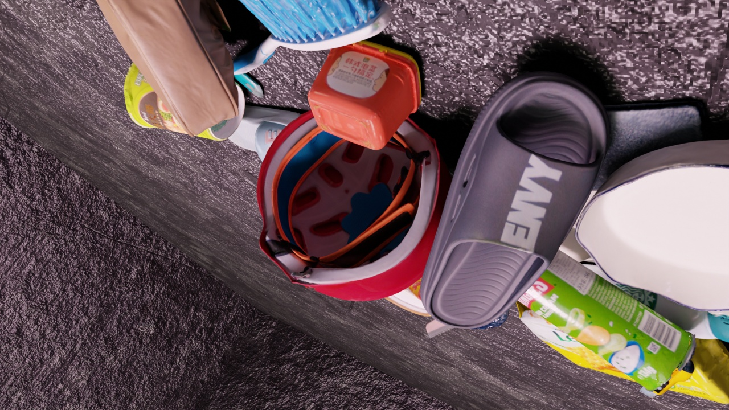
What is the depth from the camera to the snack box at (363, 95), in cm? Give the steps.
Edges: (320, 69), (416, 111)
True span across the line of sight: about 9.8 cm
Apparent span = sqrt((416 - 320)^2 + (111 - 69)^2) = 105 px
Focal length: about 520 px
Distance = focal length * true span / apparent span = 520 * 9.8 / 105 = 48.5 cm
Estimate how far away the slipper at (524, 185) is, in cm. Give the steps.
Edges: (562, 75), (460, 327)
True span across the line of sight: about 22.6 cm
Apparent span = sqrt((562 - 460)^2 + (327 - 75)^2) = 272 px
Distance = focal length * true span / apparent span = 520 * 22.6 / 272 = 43.2 cm
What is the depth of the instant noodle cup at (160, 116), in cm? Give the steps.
Edges: (123, 90), (244, 113)
True span across the line of sight: about 16.3 cm
Apparent span = sqrt((244 - 123)^2 + (113 - 90)^2) = 123 px
Distance = focal length * true span / apparent span = 520 * 16.3 / 123 = 68.9 cm
